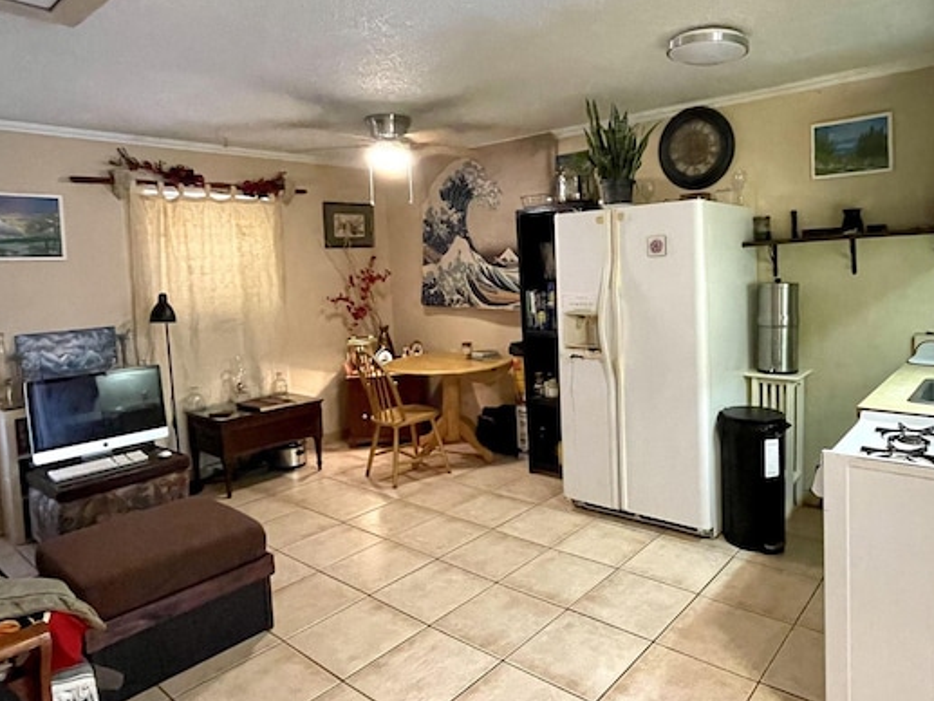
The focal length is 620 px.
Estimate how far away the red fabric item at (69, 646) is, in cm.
159.4
